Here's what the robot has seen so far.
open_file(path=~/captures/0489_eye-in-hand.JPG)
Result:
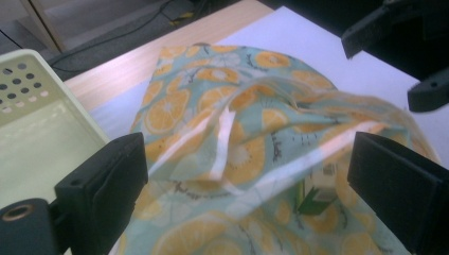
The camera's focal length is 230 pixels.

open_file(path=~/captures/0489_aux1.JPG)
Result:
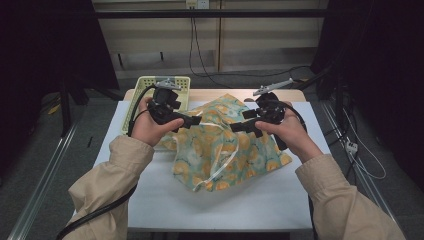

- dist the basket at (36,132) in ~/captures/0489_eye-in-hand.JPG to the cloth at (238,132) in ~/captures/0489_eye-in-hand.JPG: 0.298 m.
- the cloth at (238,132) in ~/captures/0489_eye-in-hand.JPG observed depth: 0.167 m.
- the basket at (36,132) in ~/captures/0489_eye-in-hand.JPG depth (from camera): 0.306 m.
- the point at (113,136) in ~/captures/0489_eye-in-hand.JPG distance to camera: 0.317 m.
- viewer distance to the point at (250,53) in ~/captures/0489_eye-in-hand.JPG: 0.302 m.
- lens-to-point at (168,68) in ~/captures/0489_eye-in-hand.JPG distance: 0.320 m.
